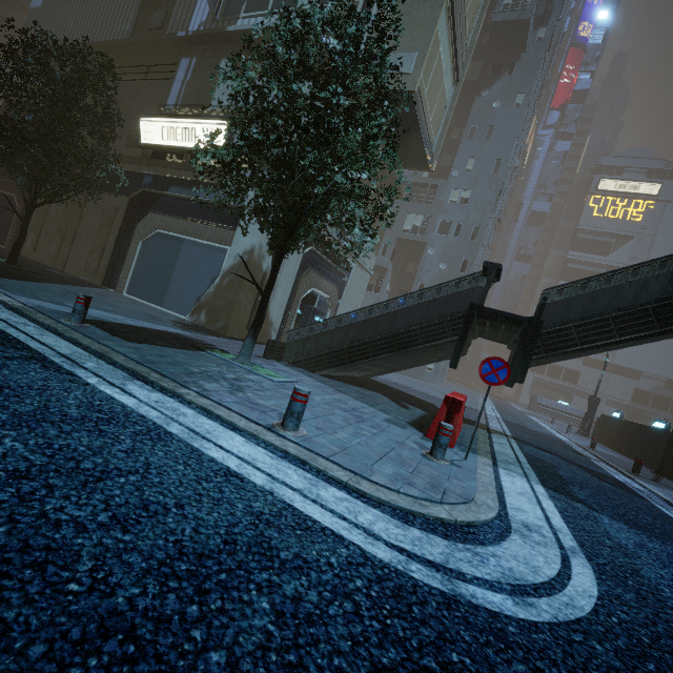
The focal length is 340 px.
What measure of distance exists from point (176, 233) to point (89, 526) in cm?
1465

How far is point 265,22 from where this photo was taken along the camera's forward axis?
1309cm

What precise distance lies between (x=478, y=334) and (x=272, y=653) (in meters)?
12.1

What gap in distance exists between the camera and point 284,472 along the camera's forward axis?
3195 millimetres

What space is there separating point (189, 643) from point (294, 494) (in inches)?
58.5

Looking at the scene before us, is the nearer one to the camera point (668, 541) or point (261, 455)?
point (261, 455)

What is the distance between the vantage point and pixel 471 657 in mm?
1784

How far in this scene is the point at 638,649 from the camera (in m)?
2.31

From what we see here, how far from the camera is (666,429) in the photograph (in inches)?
648

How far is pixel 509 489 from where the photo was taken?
5.16 metres

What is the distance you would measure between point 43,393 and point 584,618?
16.0 feet

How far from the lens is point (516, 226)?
6169 cm

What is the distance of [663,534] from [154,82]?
76.9 ft

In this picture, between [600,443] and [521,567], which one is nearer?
[521,567]

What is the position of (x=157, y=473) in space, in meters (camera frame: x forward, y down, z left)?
(2.50, 1.02, 1.33)

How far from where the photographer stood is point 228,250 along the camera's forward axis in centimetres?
1302

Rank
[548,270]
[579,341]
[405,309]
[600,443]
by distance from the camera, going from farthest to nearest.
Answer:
[548,270] → [600,443] → [405,309] → [579,341]

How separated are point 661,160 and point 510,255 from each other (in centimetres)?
3476

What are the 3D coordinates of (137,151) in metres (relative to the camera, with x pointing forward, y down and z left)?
(16.02, -8.78, 9.48)

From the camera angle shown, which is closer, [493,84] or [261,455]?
[261,455]

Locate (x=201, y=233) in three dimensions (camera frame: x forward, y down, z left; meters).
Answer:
(13.72, -4.18, 5.51)

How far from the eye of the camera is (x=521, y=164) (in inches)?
2130

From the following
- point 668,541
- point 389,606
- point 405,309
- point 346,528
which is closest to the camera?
point 389,606
